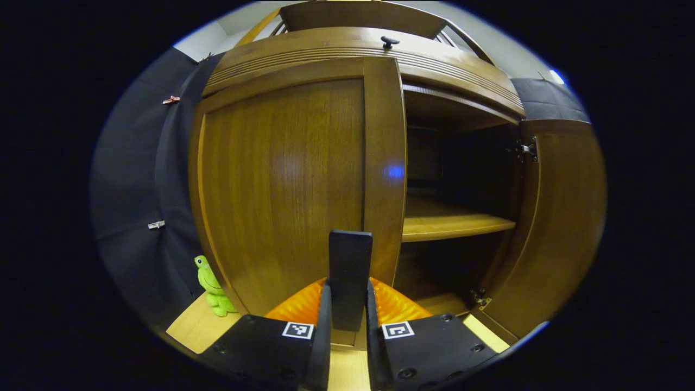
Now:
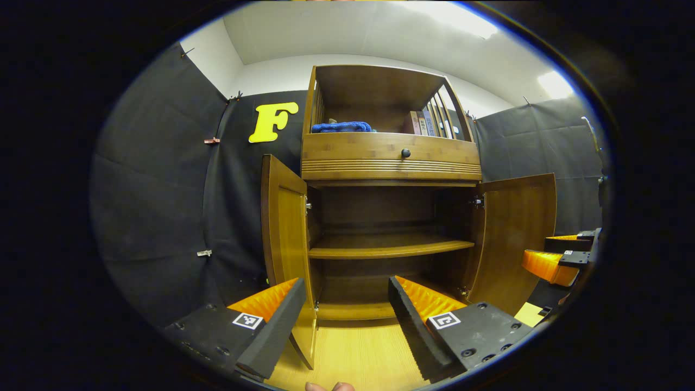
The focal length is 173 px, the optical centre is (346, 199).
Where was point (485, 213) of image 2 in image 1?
[537, 170]
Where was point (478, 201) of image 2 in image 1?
[525, 148]
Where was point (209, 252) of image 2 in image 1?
[161, 223]
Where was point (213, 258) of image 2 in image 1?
[167, 230]
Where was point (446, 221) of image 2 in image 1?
[461, 183]
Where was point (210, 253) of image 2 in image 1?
[162, 225]
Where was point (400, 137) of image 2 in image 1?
[381, 29]
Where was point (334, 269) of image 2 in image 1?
hidden
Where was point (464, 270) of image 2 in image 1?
[487, 266]
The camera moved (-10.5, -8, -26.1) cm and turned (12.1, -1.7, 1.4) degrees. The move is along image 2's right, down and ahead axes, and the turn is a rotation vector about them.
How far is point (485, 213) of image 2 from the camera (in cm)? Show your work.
Match in image 1: (537, 170)
Lens distortion: too large to triangulate
Estimated depth ≈ 39.4 cm
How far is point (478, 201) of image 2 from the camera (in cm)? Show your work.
Match in image 1: (525, 148)
Lens distortion: too large to triangulate
Estimated depth ≈ 42.8 cm
